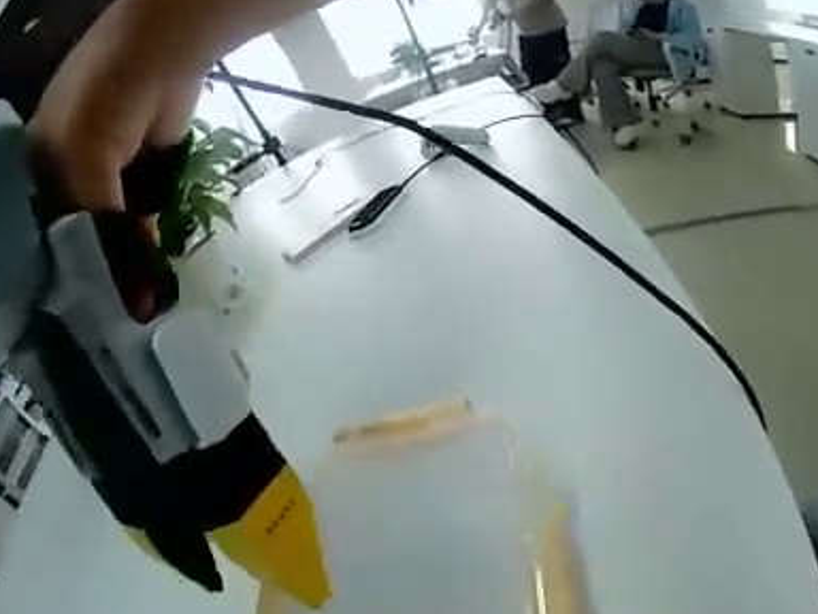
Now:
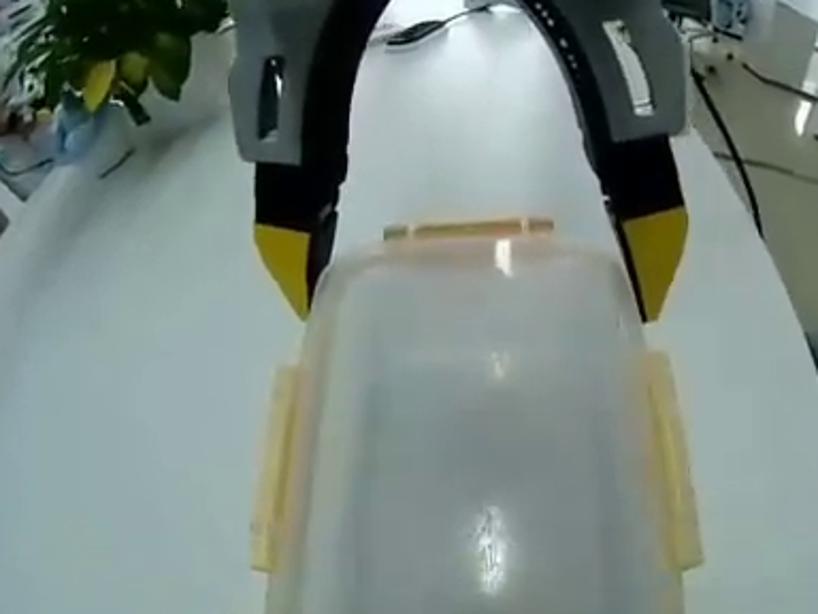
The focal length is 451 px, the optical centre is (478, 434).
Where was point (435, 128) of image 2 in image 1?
[384, 344]
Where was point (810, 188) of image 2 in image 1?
out of view
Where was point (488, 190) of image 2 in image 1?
[430, 424]
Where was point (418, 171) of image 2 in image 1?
[367, 408]
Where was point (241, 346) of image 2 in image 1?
out of view
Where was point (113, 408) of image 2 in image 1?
out of view
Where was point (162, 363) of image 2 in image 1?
out of view
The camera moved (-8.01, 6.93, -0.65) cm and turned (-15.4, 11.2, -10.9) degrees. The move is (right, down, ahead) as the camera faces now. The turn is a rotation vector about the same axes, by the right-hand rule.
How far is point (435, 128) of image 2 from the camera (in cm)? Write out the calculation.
Match in image 1: (384, 344)
Lens distortion: too large to triangulate
Estimated depth ≈ 30.3 cm
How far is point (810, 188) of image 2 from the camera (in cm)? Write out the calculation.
Match in image 1: out of view, so can't triangulate
Estimated depth ≈ 142.5 cm
